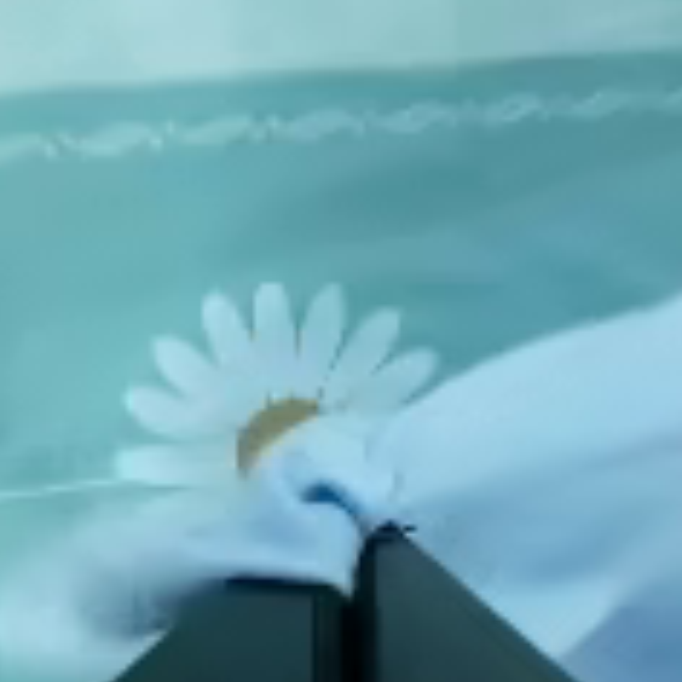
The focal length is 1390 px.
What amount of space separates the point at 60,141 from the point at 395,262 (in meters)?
0.12

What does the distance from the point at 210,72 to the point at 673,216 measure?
6.74 inches

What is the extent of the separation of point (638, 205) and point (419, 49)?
0.10 meters

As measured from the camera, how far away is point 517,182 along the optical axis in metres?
0.48

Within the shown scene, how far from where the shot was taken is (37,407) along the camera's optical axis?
447 mm

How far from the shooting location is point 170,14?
459 mm

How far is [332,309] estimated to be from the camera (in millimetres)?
466

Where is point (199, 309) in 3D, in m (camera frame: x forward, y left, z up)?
(0.456, 0.046, 0.010)

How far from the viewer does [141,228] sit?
0.45m

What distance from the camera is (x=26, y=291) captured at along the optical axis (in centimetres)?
44.6

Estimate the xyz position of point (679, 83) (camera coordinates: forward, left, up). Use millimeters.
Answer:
(497, -121, 92)

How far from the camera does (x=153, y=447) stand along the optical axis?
0.46m

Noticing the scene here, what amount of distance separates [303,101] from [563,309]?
0.379 ft

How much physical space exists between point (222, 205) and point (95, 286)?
0.05 metres

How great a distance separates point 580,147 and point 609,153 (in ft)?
0.04

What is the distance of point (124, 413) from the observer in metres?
0.45

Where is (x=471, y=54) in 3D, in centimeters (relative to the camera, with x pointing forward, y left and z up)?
(48.0, -4.5, 9.9)

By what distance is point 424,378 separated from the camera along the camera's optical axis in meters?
0.47
